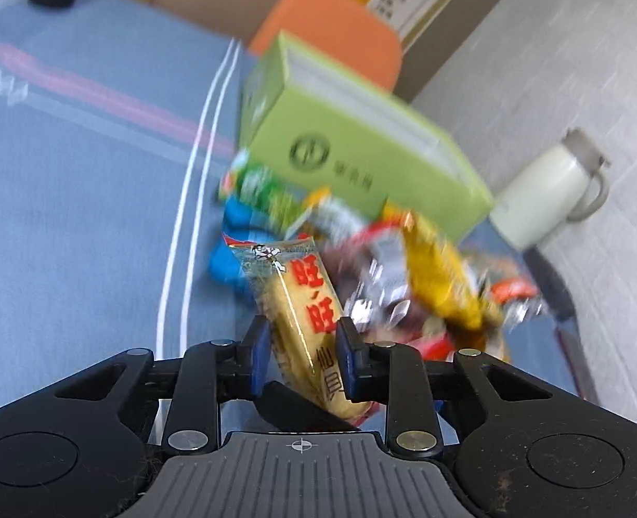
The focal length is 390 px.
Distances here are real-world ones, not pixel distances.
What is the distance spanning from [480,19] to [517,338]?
1.120 meters

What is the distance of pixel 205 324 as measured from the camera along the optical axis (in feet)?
0.717

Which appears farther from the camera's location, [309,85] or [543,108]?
[543,108]

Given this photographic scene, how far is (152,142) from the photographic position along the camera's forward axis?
0.286 meters

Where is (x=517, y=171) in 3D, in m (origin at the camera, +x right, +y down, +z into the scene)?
(0.486, -0.207, 0.837)

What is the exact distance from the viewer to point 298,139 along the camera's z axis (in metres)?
0.322

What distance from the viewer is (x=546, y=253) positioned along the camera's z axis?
0.724 metres

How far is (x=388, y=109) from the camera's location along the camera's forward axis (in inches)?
18.80

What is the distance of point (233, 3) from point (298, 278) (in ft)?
2.887

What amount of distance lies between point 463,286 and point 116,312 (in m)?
0.261

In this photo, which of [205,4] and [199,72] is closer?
[199,72]

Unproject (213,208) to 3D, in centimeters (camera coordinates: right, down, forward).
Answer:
(-7.9, -3.7, 28.2)

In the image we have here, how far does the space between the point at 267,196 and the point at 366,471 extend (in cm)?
24.6

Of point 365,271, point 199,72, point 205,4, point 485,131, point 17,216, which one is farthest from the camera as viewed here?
point 485,131

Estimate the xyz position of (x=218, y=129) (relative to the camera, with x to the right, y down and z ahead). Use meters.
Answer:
(-0.097, -0.126, 0.354)

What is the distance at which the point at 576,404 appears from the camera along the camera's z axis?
6.5 cm

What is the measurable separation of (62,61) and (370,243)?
0.328 meters

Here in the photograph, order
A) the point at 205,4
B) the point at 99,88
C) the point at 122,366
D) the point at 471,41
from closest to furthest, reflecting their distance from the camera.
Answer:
the point at 122,366 → the point at 99,88 → the point at 205,4 → the point at 471,41

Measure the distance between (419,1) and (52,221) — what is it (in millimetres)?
1245

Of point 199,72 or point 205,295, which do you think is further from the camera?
point 199,72

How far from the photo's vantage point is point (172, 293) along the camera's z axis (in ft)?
0.711

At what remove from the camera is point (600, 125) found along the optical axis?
0.650 m

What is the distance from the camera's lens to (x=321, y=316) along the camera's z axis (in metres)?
0.155
